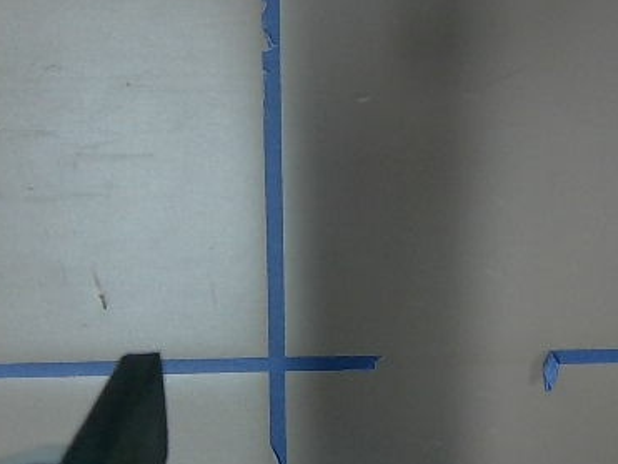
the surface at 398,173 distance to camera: 444mm
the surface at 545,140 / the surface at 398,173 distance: 86mm
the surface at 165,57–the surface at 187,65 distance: 12mm
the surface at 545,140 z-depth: 438mm
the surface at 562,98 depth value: 429mm
